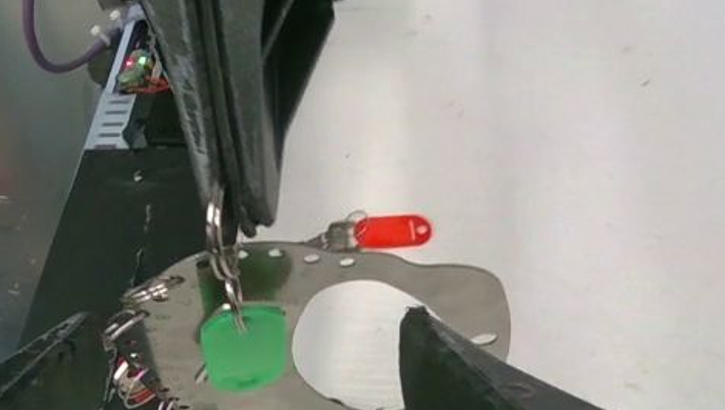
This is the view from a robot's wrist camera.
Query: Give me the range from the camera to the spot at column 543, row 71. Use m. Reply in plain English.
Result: Roughly 0.511 m from the viewpoint.
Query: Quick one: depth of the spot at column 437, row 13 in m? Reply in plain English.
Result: Estimated at 0.549 m.
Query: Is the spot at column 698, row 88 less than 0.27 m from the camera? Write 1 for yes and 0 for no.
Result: 0
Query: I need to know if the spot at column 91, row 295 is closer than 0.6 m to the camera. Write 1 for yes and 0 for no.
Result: 1
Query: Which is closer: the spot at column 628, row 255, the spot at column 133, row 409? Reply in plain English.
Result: The spot at column 133, row 409 is nearer the lens.
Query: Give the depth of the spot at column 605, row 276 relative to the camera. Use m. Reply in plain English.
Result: 0.411 m or so.
